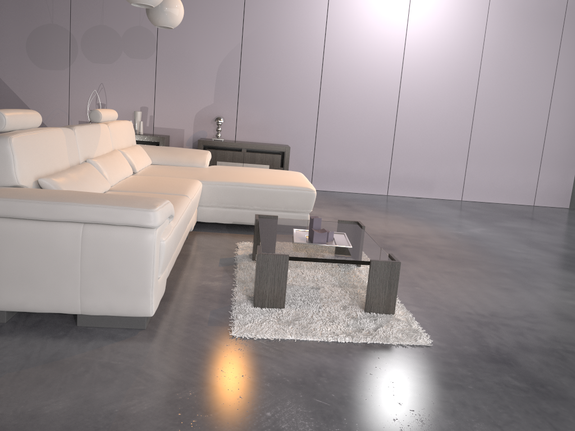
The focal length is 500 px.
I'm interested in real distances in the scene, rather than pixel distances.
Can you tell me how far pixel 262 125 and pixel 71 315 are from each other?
4.26 metres

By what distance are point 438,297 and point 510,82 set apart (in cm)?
450

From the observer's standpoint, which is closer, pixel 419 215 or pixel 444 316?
pixel 444 316

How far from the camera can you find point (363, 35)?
608cm

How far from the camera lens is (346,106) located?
6.21m

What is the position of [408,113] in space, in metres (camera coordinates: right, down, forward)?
(1.53, -0.98, 6.28)

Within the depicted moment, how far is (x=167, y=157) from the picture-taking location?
14.4 ft

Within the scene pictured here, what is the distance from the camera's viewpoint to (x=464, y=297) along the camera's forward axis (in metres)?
2.84

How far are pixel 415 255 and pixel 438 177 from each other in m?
3.06

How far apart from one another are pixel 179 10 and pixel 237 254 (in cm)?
211

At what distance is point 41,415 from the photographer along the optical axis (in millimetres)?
1492

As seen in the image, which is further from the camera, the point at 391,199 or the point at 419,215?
the point at 391,199

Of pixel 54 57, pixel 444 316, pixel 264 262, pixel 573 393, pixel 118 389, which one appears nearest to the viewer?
pixel 118 389

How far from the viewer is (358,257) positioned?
248 cm

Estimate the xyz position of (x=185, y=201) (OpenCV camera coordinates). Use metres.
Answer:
(-0.60, 0.06, 2.91)

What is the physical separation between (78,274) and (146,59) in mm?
4440

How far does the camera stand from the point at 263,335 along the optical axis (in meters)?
2.12

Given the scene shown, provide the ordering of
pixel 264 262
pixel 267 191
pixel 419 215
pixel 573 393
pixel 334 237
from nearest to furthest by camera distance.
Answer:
pixel 573 393, pixel 264 262, pixel 334 237, pixel 267 191, pixel 419 215

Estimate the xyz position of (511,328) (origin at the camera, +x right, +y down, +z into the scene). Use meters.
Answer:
(1.10, 0.68, 2.45)

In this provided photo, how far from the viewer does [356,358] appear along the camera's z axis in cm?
201

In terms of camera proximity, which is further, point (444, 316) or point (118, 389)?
point (444, 316)

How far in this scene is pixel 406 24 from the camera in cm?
610

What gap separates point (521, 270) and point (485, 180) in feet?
10.6
